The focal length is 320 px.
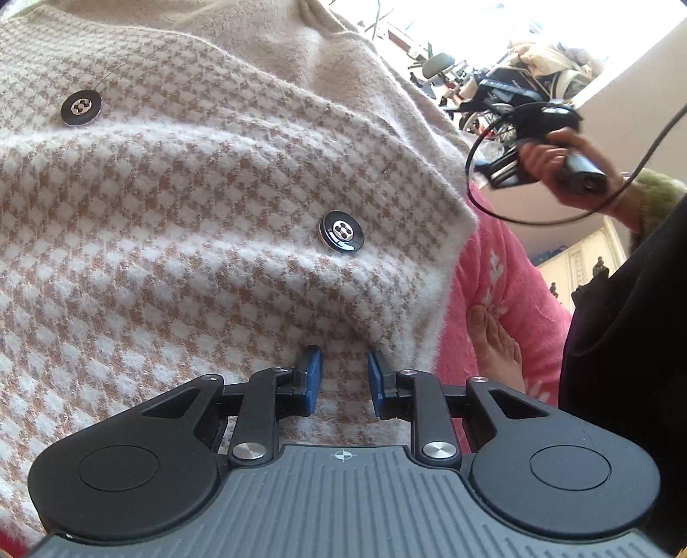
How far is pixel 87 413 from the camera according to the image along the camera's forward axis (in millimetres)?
87

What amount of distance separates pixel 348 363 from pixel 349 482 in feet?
0.323

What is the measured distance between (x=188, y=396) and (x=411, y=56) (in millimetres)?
2991

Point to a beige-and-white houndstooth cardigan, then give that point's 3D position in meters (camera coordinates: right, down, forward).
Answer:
[180, 240], at (-0.070, -0.018, 0.124)

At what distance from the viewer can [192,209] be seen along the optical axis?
0.426 ft

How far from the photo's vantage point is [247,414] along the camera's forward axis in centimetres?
7.6

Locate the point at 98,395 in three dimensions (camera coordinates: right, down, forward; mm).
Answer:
(-96, 44, 93)

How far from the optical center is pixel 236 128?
146mm

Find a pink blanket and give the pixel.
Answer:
[506,274]

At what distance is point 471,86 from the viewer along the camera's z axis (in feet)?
4.629

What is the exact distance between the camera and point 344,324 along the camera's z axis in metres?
0.148

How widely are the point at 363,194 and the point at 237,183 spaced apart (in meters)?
0.071

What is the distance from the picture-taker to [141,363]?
0.110 m

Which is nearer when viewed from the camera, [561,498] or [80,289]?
[561,498]

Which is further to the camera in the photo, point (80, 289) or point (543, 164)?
point (543, 164)

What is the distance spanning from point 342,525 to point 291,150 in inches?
6.25

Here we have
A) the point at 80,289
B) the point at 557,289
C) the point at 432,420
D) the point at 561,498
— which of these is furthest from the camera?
the point at 557,289

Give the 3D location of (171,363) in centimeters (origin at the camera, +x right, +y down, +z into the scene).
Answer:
(-7.1, 3.3, 11.6)

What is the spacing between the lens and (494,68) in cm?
122.2
